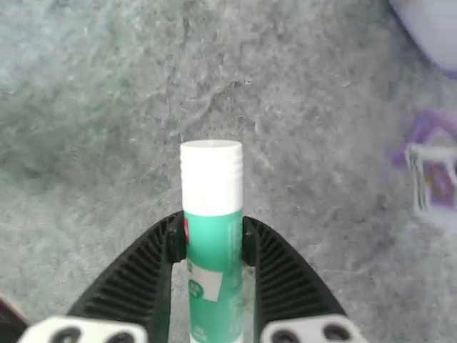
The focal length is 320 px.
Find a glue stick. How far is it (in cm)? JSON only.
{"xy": [211, 179], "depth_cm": 11.4}
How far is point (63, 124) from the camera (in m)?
0.188
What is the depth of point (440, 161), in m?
0.199
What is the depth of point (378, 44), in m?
0.186
